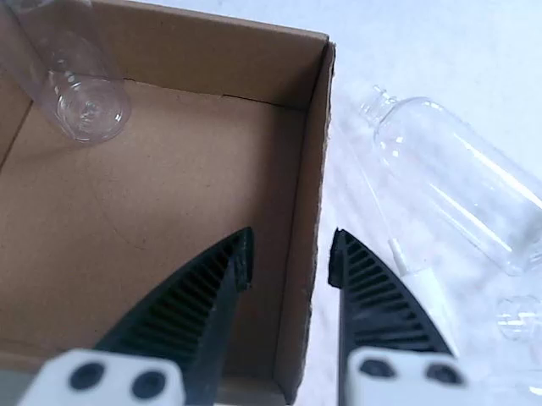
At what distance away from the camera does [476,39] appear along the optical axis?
266 mm

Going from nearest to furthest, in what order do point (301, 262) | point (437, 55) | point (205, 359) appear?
point (205, 359)
point (301, 262)
point (437, 55)

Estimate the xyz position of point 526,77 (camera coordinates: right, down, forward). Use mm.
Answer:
(165, -84, 256)

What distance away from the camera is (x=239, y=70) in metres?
0.20

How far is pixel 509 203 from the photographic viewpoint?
0.21 metres

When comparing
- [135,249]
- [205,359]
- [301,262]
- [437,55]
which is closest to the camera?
[205,359]

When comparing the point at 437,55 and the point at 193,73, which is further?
the point at 437,55

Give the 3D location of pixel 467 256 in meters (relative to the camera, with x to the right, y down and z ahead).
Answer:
(0.097, 0.028, 0.198)

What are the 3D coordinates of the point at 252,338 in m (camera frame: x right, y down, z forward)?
(-0.012, 0.061, 0.173)

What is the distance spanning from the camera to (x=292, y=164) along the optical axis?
21.1 centimetres

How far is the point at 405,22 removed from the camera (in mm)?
267

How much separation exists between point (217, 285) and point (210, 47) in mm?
128

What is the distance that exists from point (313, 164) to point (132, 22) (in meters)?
0.11

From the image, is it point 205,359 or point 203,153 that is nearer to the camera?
point 205,359

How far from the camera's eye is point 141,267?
0.597 ft

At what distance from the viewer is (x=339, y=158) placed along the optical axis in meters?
0.22

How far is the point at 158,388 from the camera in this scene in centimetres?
7.2

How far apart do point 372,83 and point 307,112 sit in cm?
5.3

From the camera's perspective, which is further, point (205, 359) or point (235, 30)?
point (235, 30)

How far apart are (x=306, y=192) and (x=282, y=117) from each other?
6.9 cm

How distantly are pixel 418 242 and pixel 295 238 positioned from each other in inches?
2.71

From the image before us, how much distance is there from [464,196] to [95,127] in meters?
0.21

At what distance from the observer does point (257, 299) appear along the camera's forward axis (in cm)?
18.0
